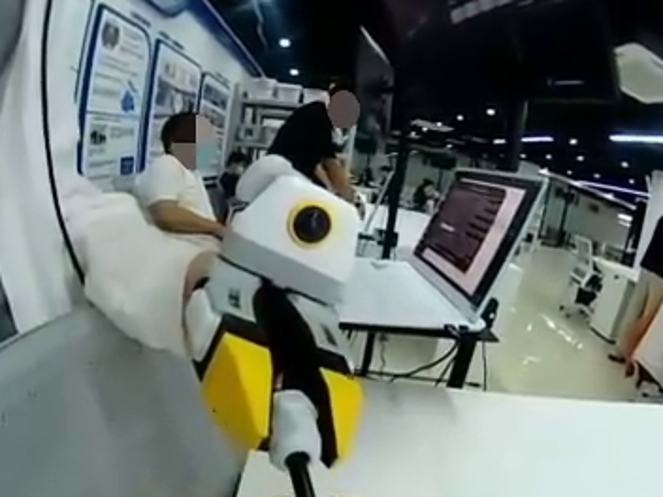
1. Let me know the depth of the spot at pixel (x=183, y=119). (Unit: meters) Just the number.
1.637
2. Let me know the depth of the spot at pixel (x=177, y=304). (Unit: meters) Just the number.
0.274
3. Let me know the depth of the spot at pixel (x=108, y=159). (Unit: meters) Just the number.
1.957
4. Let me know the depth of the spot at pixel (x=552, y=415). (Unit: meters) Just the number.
0.599
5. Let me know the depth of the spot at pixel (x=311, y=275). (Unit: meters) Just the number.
0.233
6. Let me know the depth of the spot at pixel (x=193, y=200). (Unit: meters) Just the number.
1.623
